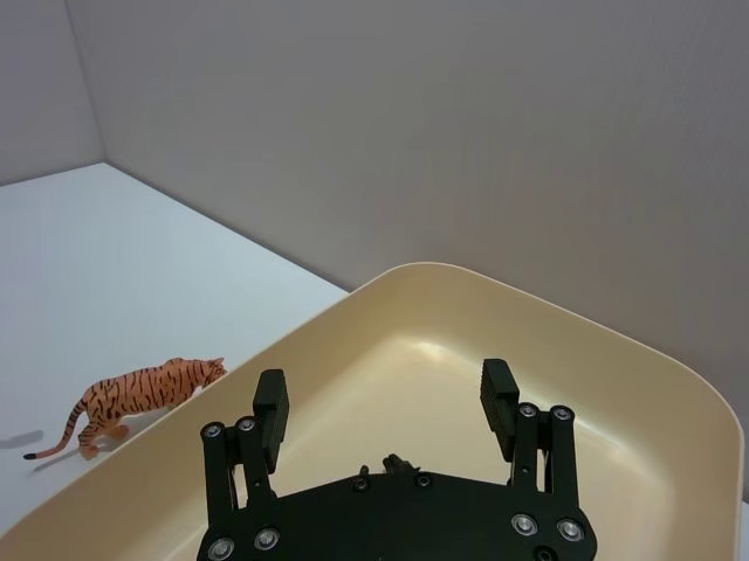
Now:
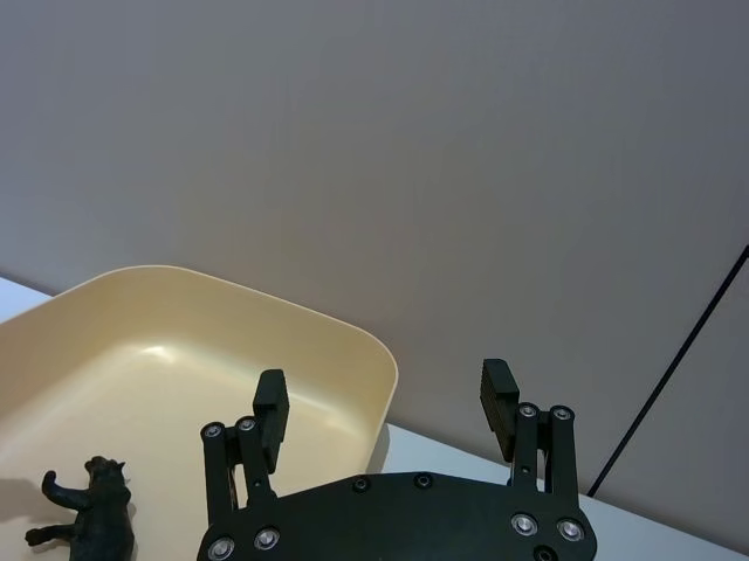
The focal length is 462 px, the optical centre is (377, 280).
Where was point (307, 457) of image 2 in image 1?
[595, 496]
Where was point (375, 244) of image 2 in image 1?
[717, 261]
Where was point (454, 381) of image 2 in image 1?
out of view
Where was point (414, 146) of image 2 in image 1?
out of view
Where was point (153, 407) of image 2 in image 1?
[427, 408]
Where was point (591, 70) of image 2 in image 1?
out of view
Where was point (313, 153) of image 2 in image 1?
[649, 148]
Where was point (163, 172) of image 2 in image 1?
[453, 167]
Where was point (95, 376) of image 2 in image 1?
[372, 368]
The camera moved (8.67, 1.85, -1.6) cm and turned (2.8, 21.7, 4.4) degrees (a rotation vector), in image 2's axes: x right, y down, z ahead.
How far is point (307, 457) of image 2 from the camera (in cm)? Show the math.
Same point in image 1: (595, 496)
Lens distortion: small
Corrected for the turn = (595, 496) rotated by (-2.8, -21.7, -4.4) degrees = (423, 491)
Disparity in x = 423 - 307 = 116 px
Pixels from centre = 423 - 377 = 46 px
Depth = (focal length × move right - pixels from centre × move ahead) / disparity = (462 × 8.67 - 46 × (-1.6)) / 116 = (4005.54 - (-73.6)) / 116 = 4079.14 / 116 = 35.2 cm
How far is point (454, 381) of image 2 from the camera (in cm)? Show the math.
Same point in image 1: out of view, so can't triangulate
Depth ≈ 36.9 cm
